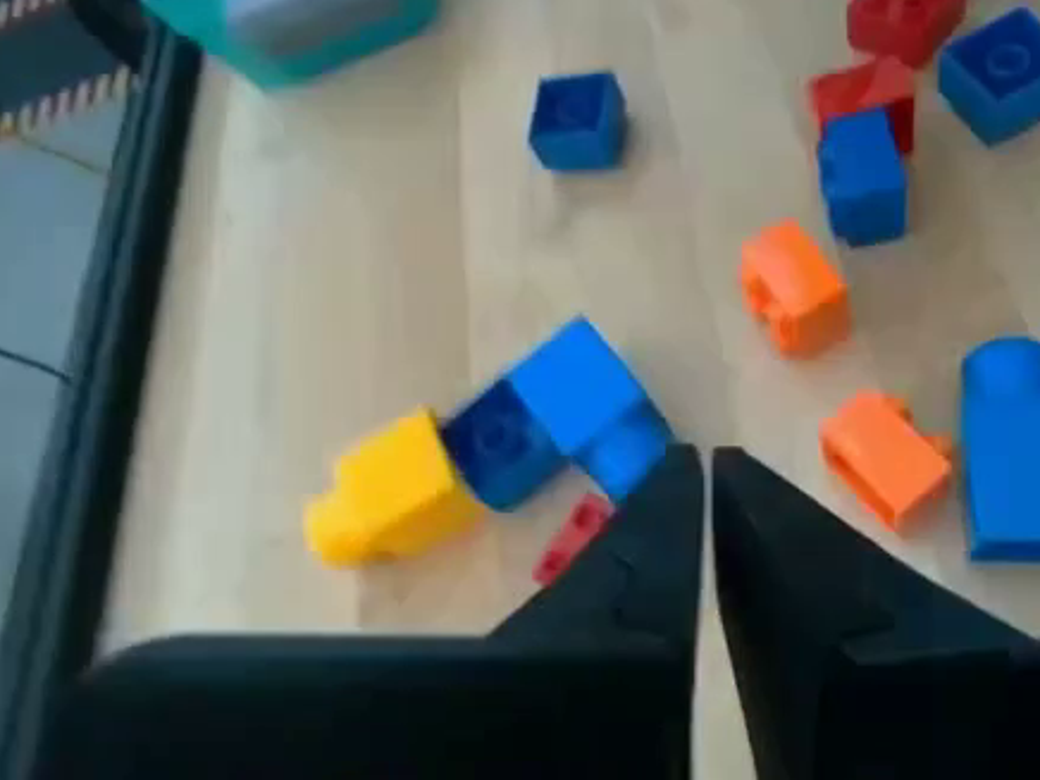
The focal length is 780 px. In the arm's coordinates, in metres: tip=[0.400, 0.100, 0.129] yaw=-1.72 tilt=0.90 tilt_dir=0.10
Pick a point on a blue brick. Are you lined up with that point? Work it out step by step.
Blue brick: at (1012, 65)
Going straight down, the gripper lands at: (807, 643)
Error right in the image ≈ 0.091 m
Error up in the image ≈ 0.177 m
Image right, in the arm's axes = (cos(yaw), sin(yaw)) = (cos(-1.72), sin(-1.72)) = (-0.149, -0.989)
Image up, in the arm's axes = (-sin(yaw), cos(yaw)) = (0.989, -0.149)
Move = error right × image right + error up × image up = 0.091 × (-0.149, -0.989) + 0.177 × (0.989, -0.149) = (0.161, -0.116) m
Target = tip + move = (0.400, 0.100) + (0.161, -0.116) = (0.561, -0.016) m
Distance to move = √(0.161² + (-0.116)²) = 0.198 m
Lined up (within 0.02 m)? 0.198 ≥ 0.02, so no
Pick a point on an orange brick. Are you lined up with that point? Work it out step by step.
Orange brick: at (788, 277)
Going straight down, the gripper lands at: (807, 643)
Error right in the image ≈ 0.008 m, after correcting for the viewing angle (in raw pixels, the point is left of the landing spot)
Error up in the image ≈ 0.100 m
Image right, in the arm's axes = (cos(yaw), sin(yaw)) = (cos(-1.72), sin(-1.72)) = (-0.149, -0.989)
Image up, in the arm's axes = (-sin(yaw), cos(yaw)) = (0.989, -0.149)
Move = error right × image right + error up × image up = 0.008 × (-0.149, -0.989) + 0.100 × (0.989, -0.149) = (0.098, -0.023) m
Target = tip + move = (0.400, 0.100) + (0.098, -0.023) = (0.498, 0.077) m
Distance to move = √(0.098² + (-0.023)²) = 0.101 m
Lined up (within 0.02 m)? 0.101 ≥ 0.02, so no
